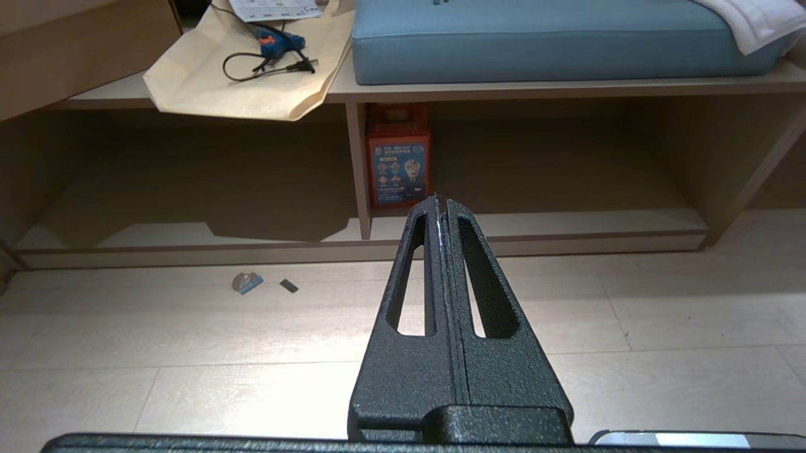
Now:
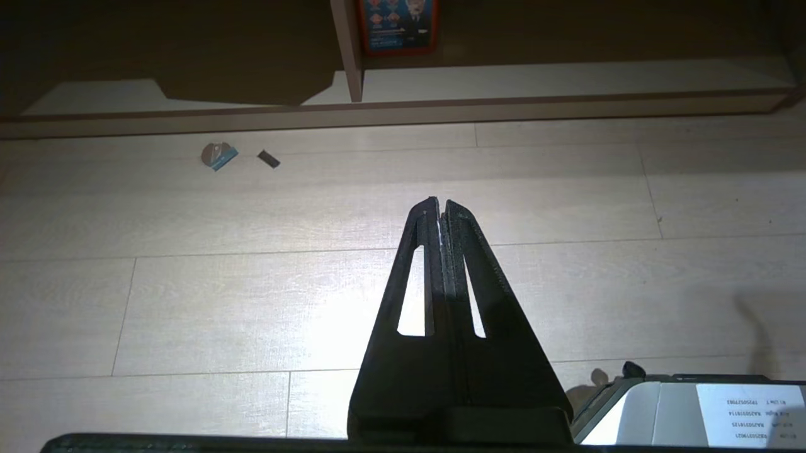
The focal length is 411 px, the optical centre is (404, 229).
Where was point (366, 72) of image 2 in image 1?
[374, 218]
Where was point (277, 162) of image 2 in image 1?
[296, 288]
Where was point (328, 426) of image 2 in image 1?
out of view
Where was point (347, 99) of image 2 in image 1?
[358, 237]
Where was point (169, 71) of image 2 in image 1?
[218, 217]
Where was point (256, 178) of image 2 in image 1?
[277, 301]
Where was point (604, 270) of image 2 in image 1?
[584, 379]
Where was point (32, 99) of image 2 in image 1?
[106, 236]
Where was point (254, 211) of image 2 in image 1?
[272, 327]
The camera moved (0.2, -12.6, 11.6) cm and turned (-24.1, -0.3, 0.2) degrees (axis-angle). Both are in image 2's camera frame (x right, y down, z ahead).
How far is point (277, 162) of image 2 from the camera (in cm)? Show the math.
Match in image 1: (296, 288)
Lens distortion: small
With the camera's turn undone = (296, 288) rotated by (24.1, 0.3, -0.2) degrees = (295, 112)
Shift in y = 112 − 162 = -50 px
Pixels from centre = 112 − 229 = -117 px
Depth = (focal length × move down − pixels from centre × move ahead) ÷ shift = (411 × (-12.6) − (-117) × 11.6) ÷ (-50) = (-5178.6 − (-1357.2)) ÷ (-50) = -3821.4 ÷ (-50) = 76.4 cm
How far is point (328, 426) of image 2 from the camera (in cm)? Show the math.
Match in image 1: out of view, so can't triangulate
Depth ≈ 61.3 cm
